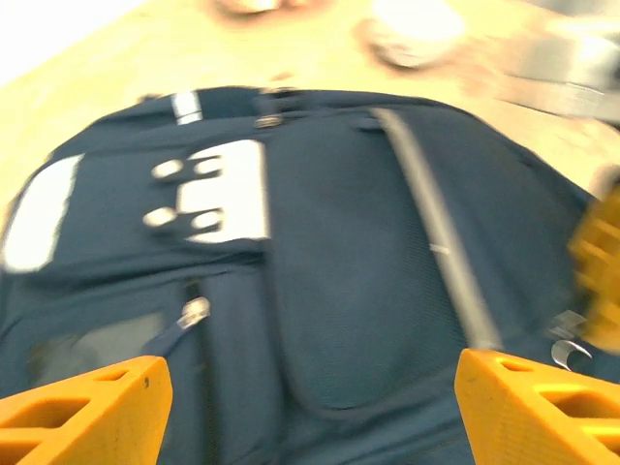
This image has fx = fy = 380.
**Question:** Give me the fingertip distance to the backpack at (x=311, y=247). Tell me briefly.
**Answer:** That's about 15.0 cm.

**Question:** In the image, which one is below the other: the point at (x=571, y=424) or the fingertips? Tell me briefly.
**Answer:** The point at (x=571, y=424) appears below the fingertips in the image.

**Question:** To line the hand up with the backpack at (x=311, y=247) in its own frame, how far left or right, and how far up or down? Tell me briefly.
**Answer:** You'd move 0.1 cm to the left and 4.3 cm down.

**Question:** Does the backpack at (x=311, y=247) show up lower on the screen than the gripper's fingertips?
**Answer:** No.

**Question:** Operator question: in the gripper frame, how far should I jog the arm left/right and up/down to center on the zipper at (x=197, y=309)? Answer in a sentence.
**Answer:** It's 7.1 cm to the left and 7.3 cm down in the gripper's frame.

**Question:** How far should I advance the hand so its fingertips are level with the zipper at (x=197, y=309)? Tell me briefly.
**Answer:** Roughly 11.8 cm ahead of the tips.

